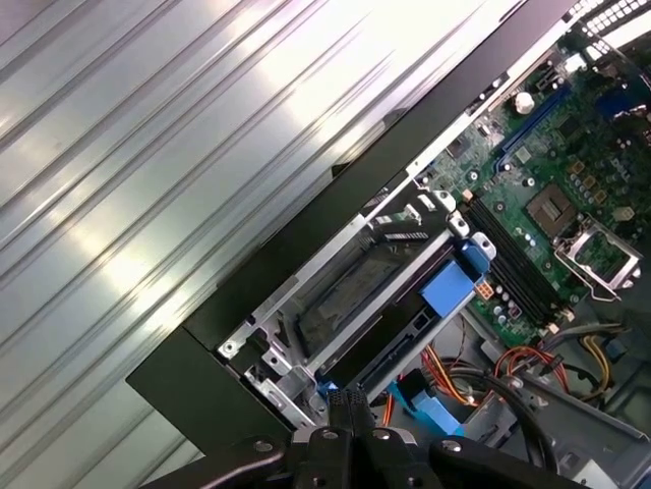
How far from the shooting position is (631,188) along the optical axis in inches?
15.44

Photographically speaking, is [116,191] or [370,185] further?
[116,191]

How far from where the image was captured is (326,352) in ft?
0.695

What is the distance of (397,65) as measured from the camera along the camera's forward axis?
14.71 inches

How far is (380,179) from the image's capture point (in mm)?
194

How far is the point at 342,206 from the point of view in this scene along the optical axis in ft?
0.628

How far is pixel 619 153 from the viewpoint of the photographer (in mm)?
390

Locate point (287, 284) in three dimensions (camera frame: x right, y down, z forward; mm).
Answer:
(-18, 17, 194)

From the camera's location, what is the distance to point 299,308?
0.360 meters

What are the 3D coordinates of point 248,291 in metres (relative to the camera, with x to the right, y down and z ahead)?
(-0.035, 0.019, 0.186)

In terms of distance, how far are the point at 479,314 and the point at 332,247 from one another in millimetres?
239

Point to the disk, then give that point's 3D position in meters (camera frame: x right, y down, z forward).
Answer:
(407, 326), at (0.045, 0.042, 0.219)

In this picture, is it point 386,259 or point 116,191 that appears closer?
point 386,259

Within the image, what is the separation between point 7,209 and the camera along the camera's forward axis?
0.326 meters

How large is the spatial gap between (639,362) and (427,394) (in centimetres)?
36.0

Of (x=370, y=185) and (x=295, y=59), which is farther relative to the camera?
(x=295, y=59)

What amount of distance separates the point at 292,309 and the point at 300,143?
149 millimetres

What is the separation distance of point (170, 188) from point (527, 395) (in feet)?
1.170
